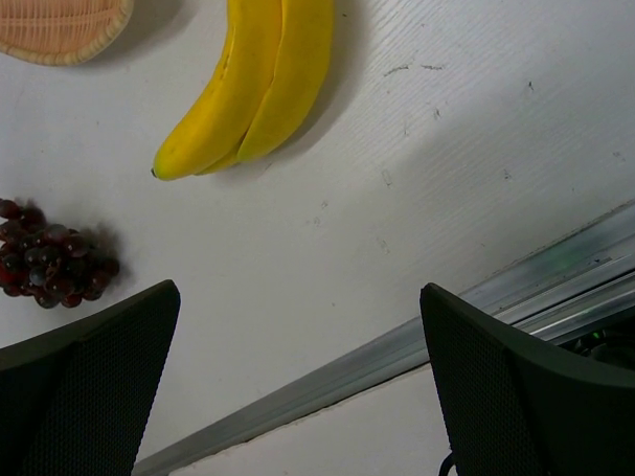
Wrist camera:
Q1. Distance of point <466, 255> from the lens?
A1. around 11 in

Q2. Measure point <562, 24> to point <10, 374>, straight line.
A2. around 10 in

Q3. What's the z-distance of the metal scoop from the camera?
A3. no metal scoop in view

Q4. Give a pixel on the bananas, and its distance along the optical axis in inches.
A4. <254, 77>, 9 in

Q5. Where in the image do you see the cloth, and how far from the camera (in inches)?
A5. not found

